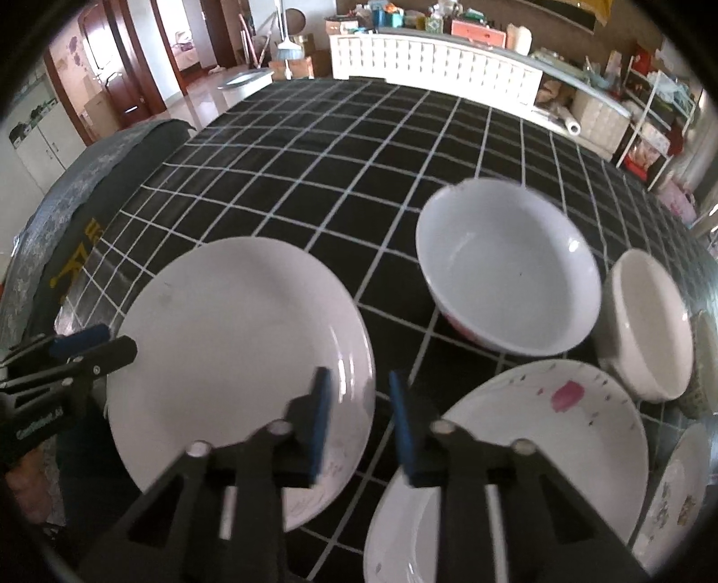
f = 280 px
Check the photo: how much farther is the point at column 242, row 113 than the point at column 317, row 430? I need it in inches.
About 10.0 inches.
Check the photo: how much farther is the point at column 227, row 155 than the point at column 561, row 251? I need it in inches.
About 5.1 inches.
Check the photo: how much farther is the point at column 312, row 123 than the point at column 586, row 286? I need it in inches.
About 6.7 inches.
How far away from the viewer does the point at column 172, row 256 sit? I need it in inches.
About 8.2 inches.
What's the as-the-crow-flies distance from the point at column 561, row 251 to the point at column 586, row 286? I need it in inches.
About 1.2 inches.
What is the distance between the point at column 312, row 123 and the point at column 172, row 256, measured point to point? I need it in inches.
About 9.1 inches.
